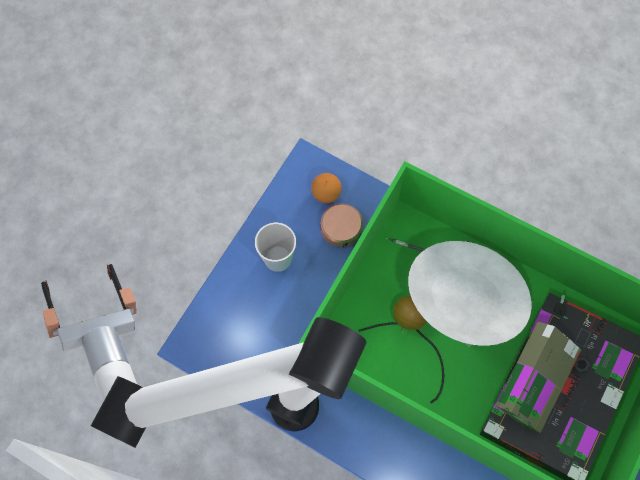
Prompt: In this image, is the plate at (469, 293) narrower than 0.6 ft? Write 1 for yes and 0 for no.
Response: 0

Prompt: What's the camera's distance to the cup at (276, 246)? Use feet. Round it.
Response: 6 ft.

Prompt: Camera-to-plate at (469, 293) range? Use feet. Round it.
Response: 5 ft.

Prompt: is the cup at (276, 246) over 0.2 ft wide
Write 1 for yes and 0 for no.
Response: 1

